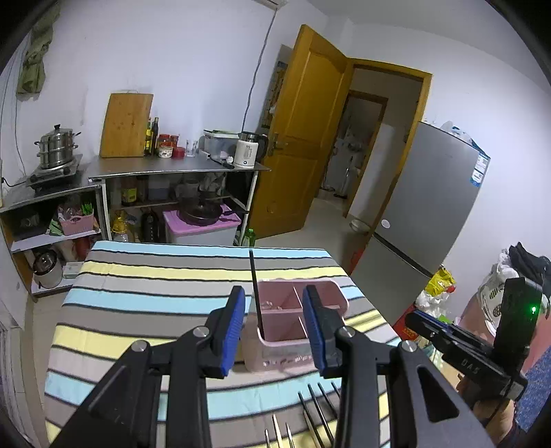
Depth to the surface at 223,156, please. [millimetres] 1416 mm.
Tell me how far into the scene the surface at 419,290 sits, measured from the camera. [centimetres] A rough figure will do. 105 cm.
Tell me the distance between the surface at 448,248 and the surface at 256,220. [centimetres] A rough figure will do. 150 cm.
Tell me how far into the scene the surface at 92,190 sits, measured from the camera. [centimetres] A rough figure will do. 75 cm.
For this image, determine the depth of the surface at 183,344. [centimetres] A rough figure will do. 7 cm.
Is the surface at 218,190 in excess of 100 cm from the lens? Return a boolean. True
